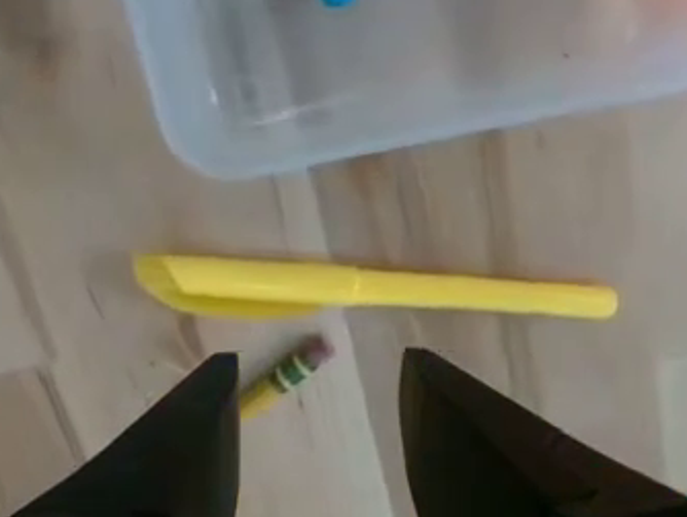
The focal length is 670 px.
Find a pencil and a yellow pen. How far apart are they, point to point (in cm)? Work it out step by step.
Pencil: pixel (282, 380), depth ≈ 19.9 cm
Yellow pen: pixel (375, 287), depth ≈ 19.0 cm
Difference in the image plane ≈ 3.8 cm
Depth difference = 19.9 − 19.0 = 0.9 cm
Distance = √(difference in the image plane² + depth difference²) = √(3.8² + 0.9²) = 3.9 cm
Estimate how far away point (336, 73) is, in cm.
18.2
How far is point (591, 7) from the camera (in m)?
0.175
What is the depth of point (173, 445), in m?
0.071
